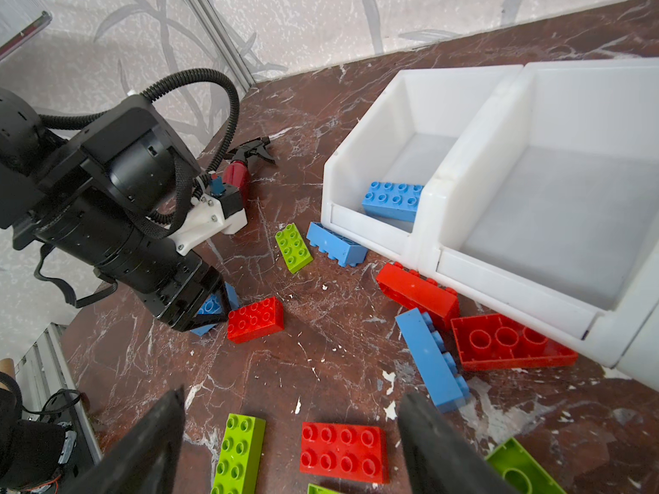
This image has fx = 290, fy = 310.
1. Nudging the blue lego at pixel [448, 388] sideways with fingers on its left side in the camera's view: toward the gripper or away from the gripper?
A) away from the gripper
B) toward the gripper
A
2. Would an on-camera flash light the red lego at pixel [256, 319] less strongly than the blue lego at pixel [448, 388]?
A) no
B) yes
B
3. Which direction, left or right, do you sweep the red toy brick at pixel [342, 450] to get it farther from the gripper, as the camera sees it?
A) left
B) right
B
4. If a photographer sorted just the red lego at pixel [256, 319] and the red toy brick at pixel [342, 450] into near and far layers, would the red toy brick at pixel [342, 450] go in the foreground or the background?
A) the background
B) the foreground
B
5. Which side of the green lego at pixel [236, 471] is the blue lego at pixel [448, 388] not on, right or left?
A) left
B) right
A
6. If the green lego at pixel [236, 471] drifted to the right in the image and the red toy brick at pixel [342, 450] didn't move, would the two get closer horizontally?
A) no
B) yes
B
